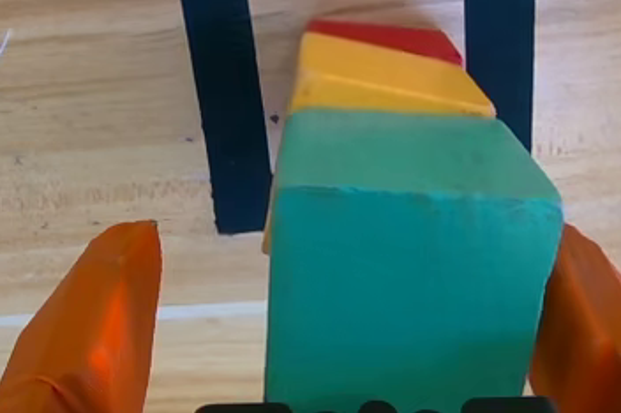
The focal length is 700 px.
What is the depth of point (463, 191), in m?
0.103
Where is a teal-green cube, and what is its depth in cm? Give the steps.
Position in the image: (420, 223)
Opposite edges: (270, 259), (549, 272)
Apparent span = sqrt((549 - 270)^2 + (272 - 259)^2) = 279 px
Real span ≈ 4.3 cm
Distance from the camera = focal length * real span / apparent span = 700 * 4.3 / 279 = 10.8 cm
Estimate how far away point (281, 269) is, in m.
0.107
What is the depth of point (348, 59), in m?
0.164
